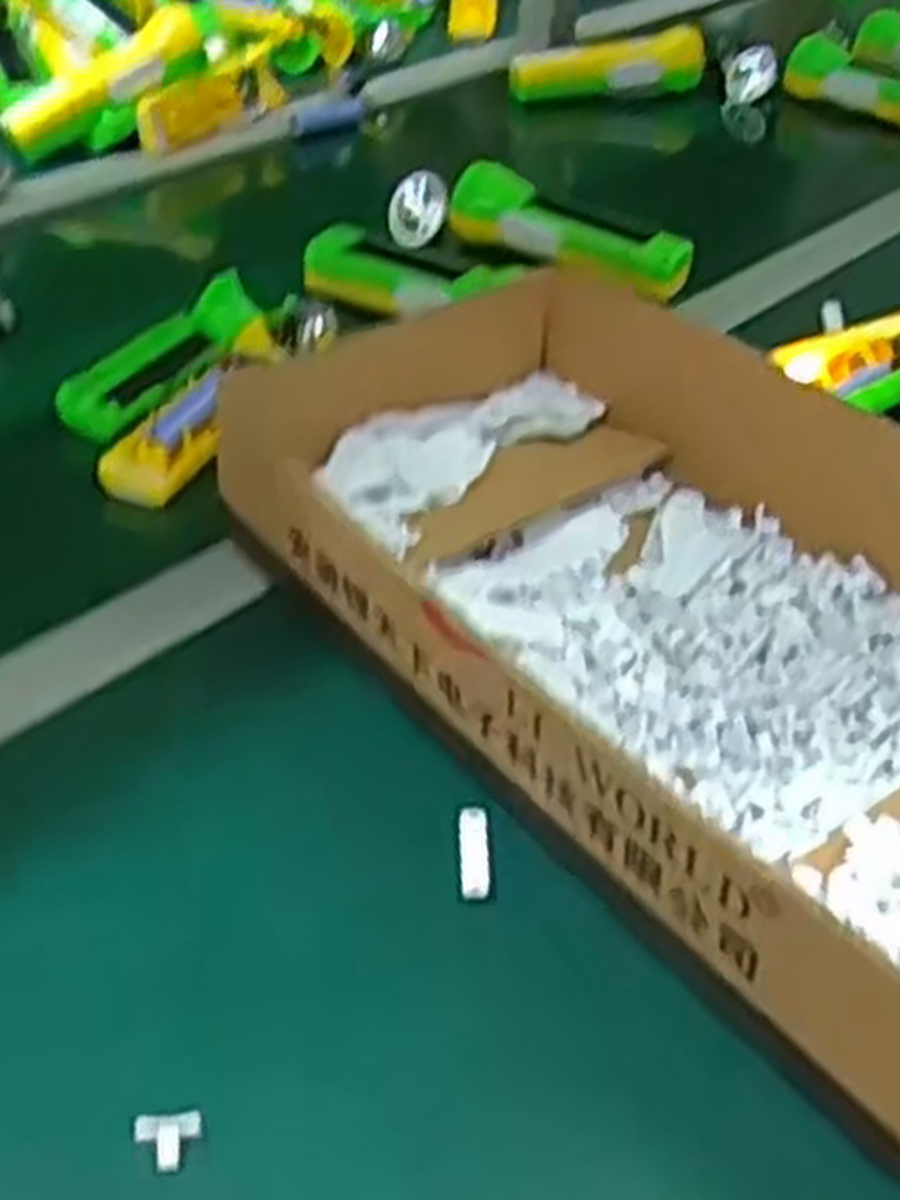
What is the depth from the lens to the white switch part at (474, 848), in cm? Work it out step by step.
Opposite edges: (472, 806), (476, 902)
Physical span across the view ≈ 3.6 cm
Apparent span = sqrt((476 - 472)^2 + (902 - 806)^2) = 96 px
Focal length ≈ 1400 px
Distance from the camera = focal length * physical span / apparent span = 1400 * 3.6 / 96 = 52.5 cm
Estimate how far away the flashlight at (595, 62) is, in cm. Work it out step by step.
Opposite edges: (509, 90), (706, 52)
Physical span across the view ≈ 17.2 cm
Apparent span = sqrt((706 - 509)^2 + (90 - 52)^2) = 201 px
Distance from the camera = focal length * physical span / apparent span = 1400 * 17.2 / 201 = 119.8 cm
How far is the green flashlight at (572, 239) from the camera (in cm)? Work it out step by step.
Opposite edges: (452, 192), (691, 270)
Physical span across the view ≈ 16.7 cm
Apparent span = sqrt((691 - 452)^2 + (270 - 192)^2) = 251 px
Distance from the camera = focal length * physical span / apparent span = 1400 * 16.7 / 251 = 93.1 cm
